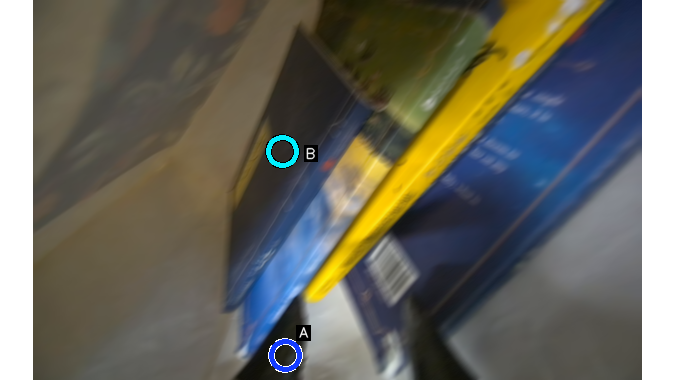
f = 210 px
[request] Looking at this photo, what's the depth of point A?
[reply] around 0.07 m
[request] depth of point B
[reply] around 0.14 m
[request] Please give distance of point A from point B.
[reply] around 0.10 m
